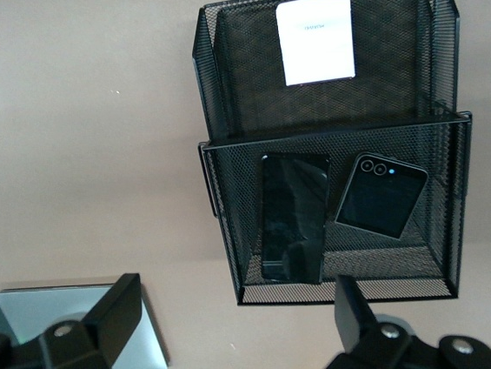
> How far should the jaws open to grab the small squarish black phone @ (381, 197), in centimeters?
6.8 centimeters
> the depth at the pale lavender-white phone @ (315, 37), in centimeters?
34.5 centimeters
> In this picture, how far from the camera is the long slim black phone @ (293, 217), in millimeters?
366 millimeters
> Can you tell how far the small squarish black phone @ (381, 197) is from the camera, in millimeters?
336 millimeters
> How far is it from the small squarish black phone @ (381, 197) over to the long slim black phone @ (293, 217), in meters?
0.094 meters
